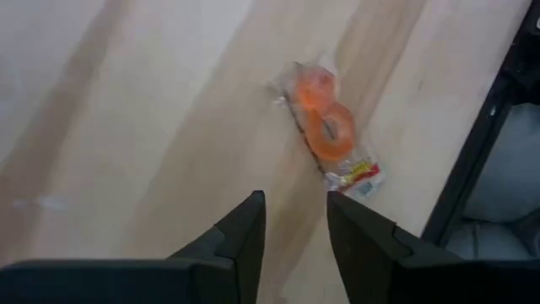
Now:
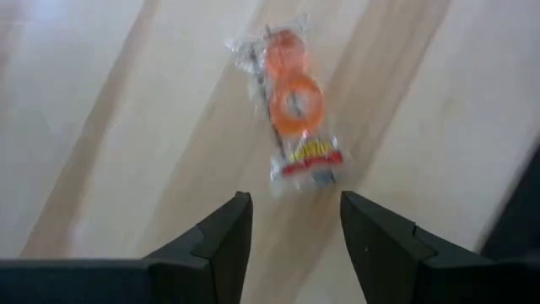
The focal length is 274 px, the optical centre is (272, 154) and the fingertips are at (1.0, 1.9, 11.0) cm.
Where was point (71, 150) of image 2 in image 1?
[43, 100]
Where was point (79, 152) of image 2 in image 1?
[54, 105]
